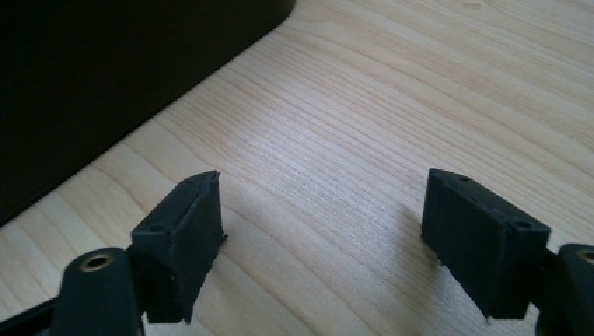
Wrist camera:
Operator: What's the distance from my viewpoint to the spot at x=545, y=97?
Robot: 0.134 m
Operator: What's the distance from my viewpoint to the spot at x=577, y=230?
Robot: 0.103 m
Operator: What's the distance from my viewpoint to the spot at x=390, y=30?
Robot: 0.158 m
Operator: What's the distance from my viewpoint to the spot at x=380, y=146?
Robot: 0.121 m
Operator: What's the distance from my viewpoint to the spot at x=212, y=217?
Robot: 0.081 m
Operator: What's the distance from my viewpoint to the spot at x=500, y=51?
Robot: 0.150 m
